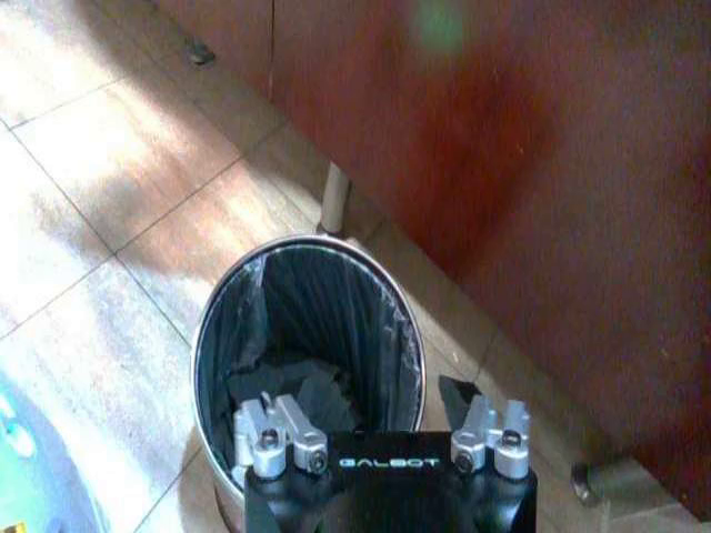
<question>Depth reading at the point at (194, 103)?</question>
<answer>0.884 m</answer>
<question>Is the gap between the camera and the point at (42, 170) smaller than 1.1 m?</question>
<answer>yes</answer>
<question>How far back from the lens is the point at (83, 33)?</question>
<answer>0.898 m</answer>
<question>Estimate the real-world distance between the point at (97, 26) and the point at (83, 33).</question>
<answer>0.038 m</answer>
<question>I'd like to know the distance between the point at (42, 170) and the point at (22, 158).</question>
<answer>0.043 m</answer>
<question>How far is the point at (93, 73) from the point at (194, 103)?</question>
<answer>0.232 m</answer>
<question>Does the point at (59, 380) or the point at (97, 26) sit farther from the camera?</question>
<answer>the point at (97, 26)</answer>
<question>Find the depth of the point at (22, 158).</question>
<answer>0.722 m</answer>
